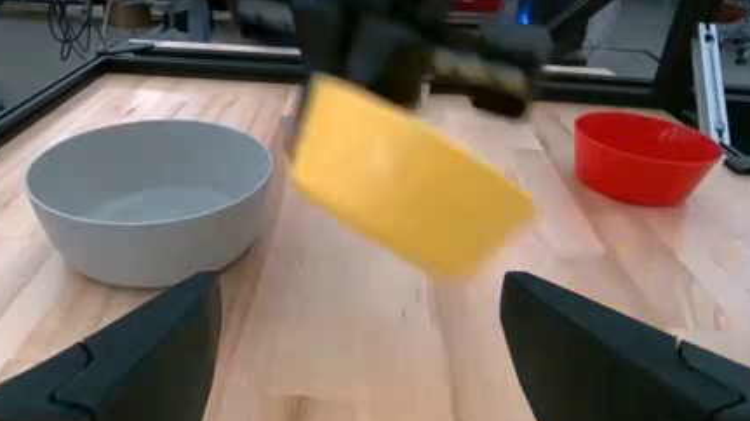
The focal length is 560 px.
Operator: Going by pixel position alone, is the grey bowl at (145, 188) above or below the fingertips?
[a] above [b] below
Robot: [a]
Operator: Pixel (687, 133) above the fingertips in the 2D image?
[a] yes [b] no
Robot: [a]
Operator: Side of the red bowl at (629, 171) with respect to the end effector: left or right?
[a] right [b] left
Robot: [a]
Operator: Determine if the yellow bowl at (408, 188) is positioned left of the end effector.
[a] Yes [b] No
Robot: [b]
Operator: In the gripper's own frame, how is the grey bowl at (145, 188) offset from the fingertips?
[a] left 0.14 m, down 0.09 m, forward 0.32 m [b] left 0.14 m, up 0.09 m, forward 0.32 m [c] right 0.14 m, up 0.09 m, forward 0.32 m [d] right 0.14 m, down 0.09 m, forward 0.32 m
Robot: [a]
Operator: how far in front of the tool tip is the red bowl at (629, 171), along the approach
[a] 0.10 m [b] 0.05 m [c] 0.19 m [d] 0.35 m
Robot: [d]
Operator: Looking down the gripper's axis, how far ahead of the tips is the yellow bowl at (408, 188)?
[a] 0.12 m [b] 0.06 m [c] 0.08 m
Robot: [c]
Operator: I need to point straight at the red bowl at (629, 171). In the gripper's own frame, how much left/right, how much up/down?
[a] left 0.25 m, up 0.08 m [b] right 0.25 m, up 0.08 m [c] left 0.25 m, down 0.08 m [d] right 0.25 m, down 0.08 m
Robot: [d]
